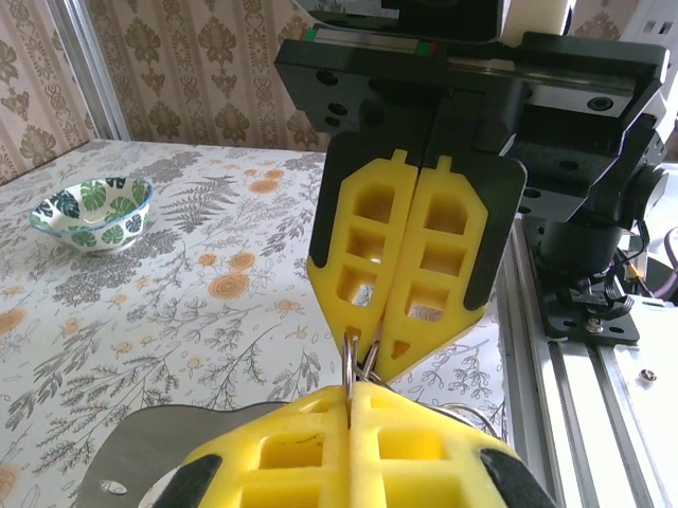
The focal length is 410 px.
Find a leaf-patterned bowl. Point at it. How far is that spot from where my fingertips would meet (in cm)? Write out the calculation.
Where the fingertips would meet: at (350, 405), depth ≈ 9.4 cm
Leaf-patterned bowl: at (93, 210), depth ≈ 48.9 cm
Ahead = object depth − fingertip depth = 48.9 − 9.4 = 39.5 cm
Right of the fingertips ≈ -29.9 cm
Down from the fingertips ≈ -8.8 cm
Distance = √(ahead² + right² + down²) = √(39.5² + (-29.9)² + (-8.8)²) = 50.3 cm
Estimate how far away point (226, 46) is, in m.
0.67
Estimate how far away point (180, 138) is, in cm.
79.8
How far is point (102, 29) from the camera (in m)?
0.71
